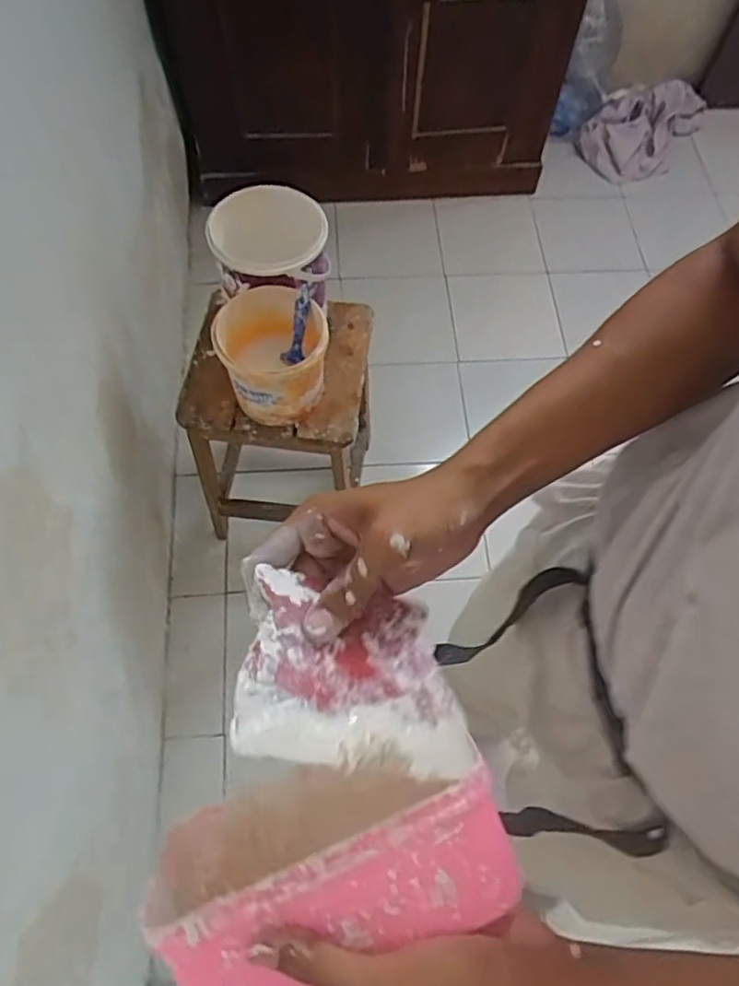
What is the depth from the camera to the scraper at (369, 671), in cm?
33.8
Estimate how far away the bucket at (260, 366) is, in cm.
102.6
